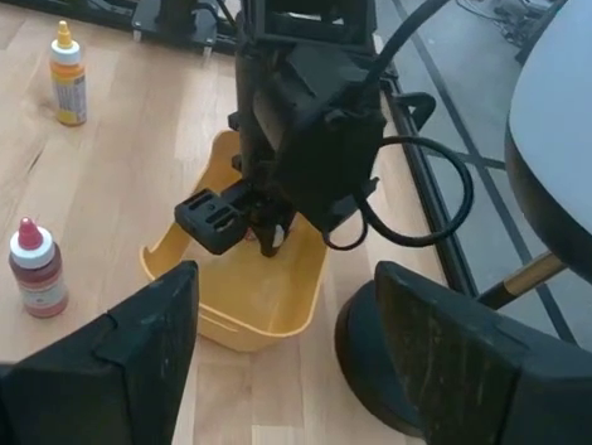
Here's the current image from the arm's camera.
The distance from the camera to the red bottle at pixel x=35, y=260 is 278 millimetres.
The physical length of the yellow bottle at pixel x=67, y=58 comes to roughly 115 millimetres.
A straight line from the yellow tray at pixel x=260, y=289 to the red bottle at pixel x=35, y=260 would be 212 millimetres long.
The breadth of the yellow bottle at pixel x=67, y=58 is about 33 millimetres.
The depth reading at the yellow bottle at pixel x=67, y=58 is 419 millimetres.
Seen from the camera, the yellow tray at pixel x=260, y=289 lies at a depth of 410 millimetres.
